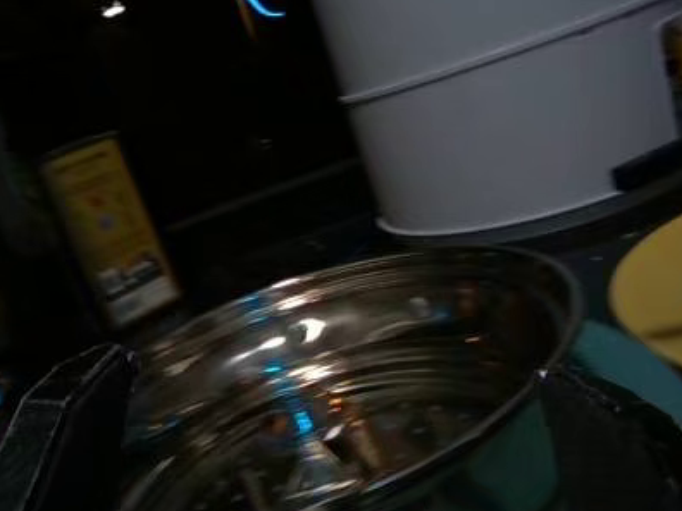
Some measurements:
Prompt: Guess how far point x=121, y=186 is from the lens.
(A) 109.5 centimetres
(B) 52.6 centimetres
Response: B

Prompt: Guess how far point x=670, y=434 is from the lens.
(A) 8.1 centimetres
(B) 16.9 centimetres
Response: A

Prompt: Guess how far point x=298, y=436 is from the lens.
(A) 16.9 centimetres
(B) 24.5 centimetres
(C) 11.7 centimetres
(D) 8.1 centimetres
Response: B

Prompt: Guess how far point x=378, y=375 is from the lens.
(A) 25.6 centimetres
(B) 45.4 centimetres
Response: A

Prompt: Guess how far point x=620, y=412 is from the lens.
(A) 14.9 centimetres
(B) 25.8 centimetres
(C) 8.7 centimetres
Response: C

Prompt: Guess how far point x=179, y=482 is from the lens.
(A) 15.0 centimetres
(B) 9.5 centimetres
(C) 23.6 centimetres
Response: C

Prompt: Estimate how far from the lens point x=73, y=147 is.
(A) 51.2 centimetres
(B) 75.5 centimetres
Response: A

